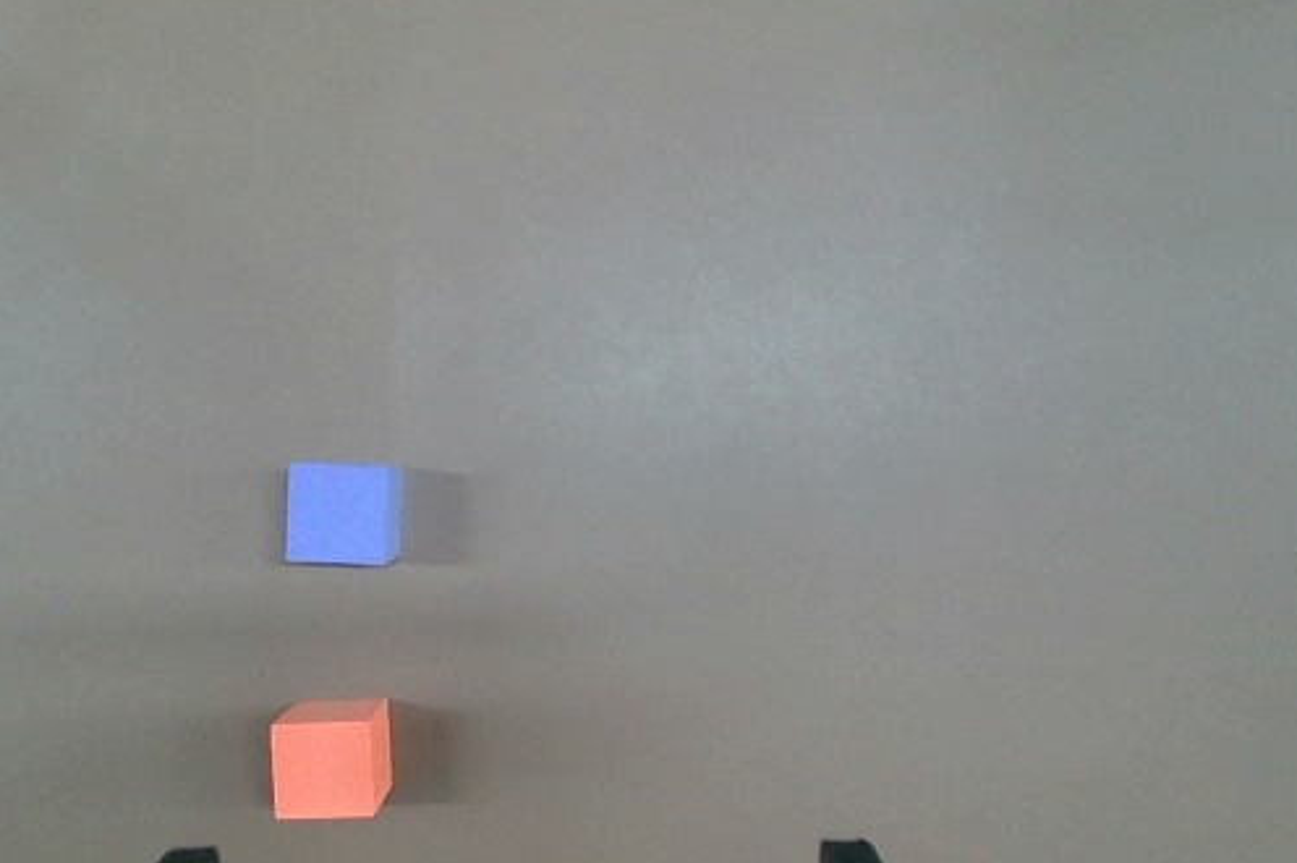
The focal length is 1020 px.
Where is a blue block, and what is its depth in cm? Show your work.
Position in the image: (341, 508)
Edge pixels: (289, 513), (402, 517)
Size in the image = √((402 − 289)² + (517 − 513)²) = 113 px
Physical size ≈ 6.8 cm
Depth = focal length × physical size / size in the image = 1020 × 6.8 / 113 = 61.4 cm
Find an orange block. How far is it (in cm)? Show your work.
Position in the image: (330, 744)
Edge pixels: (332, 702), (332, 817)
Size in the image = 817 − 702 = 115 px
Physical size ≈ 7.1 cm
Depth = focal length × physical size / size in the image = 1020 × 7.1 / 115 = 63.0 cm
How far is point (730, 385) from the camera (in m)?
0.673
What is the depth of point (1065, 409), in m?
0.673
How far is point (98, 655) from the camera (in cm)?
68.3
